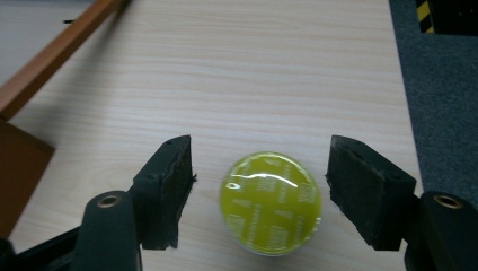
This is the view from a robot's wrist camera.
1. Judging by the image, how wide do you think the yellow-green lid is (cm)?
Around 5.3 centimeters.
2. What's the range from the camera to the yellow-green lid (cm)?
Around 12.6 centimeters.
